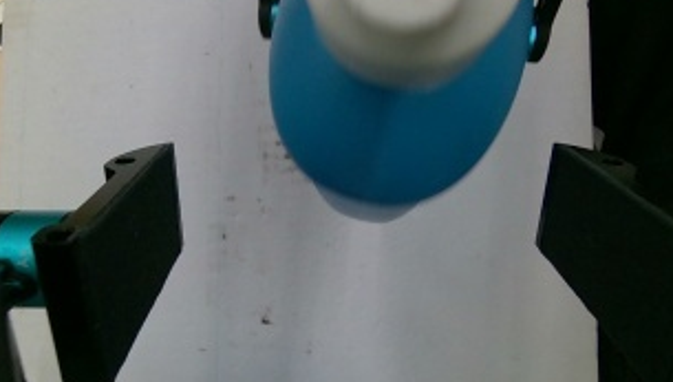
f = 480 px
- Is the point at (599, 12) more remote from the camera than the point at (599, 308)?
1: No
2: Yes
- 2
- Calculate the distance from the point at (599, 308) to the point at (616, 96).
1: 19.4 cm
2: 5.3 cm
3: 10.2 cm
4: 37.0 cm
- 4
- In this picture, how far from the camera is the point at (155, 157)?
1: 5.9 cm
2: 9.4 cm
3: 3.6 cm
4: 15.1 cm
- 2
